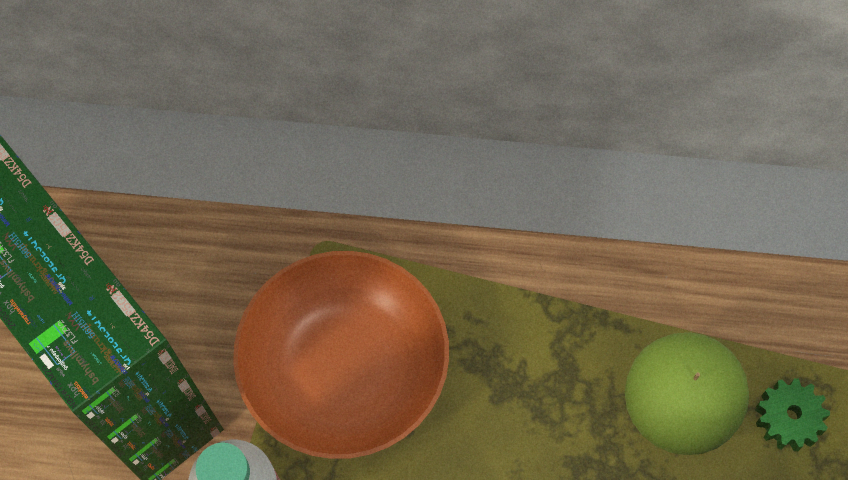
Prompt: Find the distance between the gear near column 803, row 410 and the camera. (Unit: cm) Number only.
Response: 97.0

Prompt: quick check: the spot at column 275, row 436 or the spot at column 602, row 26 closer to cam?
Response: spot at column 275, row 436

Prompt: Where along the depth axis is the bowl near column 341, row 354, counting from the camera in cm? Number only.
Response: 100.0

